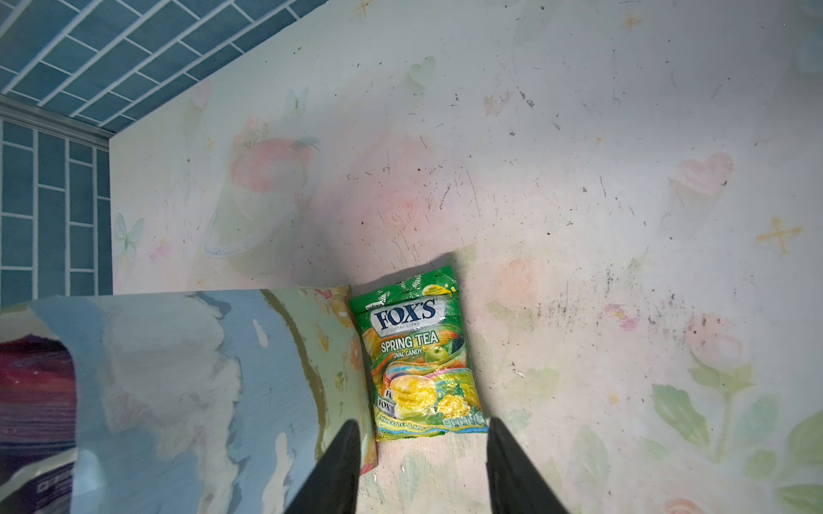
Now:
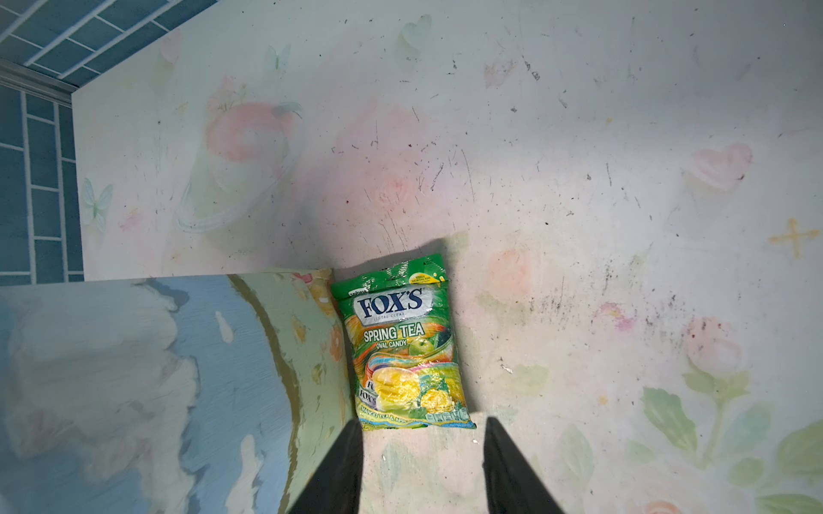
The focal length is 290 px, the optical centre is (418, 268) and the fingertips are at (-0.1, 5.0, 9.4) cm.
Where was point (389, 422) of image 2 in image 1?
[408, 430]
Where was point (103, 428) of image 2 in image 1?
[170, 414]
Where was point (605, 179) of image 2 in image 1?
[599, 190]
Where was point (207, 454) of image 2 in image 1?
[248, 446]
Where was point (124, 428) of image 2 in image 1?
[185, 415]
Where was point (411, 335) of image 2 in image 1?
[426, 343]
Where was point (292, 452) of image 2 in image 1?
[318, 454]
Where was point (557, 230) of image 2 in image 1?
[559, 239]
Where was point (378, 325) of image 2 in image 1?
[394, 336]
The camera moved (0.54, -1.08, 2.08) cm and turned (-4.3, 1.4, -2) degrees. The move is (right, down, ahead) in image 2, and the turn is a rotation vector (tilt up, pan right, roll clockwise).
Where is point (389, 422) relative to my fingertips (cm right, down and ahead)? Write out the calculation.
Same point in image 1: (408, 430)
Lens distortion: small
With the camera's turn undone = (408, 430) rotated by (4.3, -1.4, 2) degrees = (396, 402)
Disparity in y = 402 - 422 = -20 px
Pixels from centre = 402 - 268 = 134 px
Depth = (focal length * move down - pixels from centre * move ahead) / disparity = (290 * (-1.08) - 134 * 2.08) / (-20) = (-313.2 - 278.72) / (-20) = -591.92 / (-20) = 29.6 cm
Right of the camera ~ -2.9 cm
Down from the camera ~ 14.7 cm
From the fingertips = (right, down, depth) - fingertips = (-2.9, 14.7, 29.6) - (-0.1, 5.0, 9.4) = (-2.8, 9.7, 20.2) cm
Between the fingers? no
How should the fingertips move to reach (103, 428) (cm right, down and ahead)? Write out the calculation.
Same point in image 1: (170, 414)
Lens distortion: small
With the camera's turn undone = (170, 414) rotated by (4.3, -1.4, 2) degrees = (161, 382)
Disparity in x = 161 - 103 = 58 px
Pixels from centre = 161 - 418 = -257 px
Depth = (focal length * move right - pixels from centre * move ahead) / disparity = (290 * 0.54 - (-257) * 2.08) / 58 = (156.6 - (-534.56)) / 58 = 691.16 / 58 = 11.9 cm
Right of the camera ~ -13.0 cm
Down from the camera ~ 6.1 cm
From the fingertips = (right, down, depth) - fingertips = (-13.0, 6.1, 11.9) - (-0.1, 5.0, 9.4) = (-12.9, 1.1, 2.5) cm
Between the fingers? no
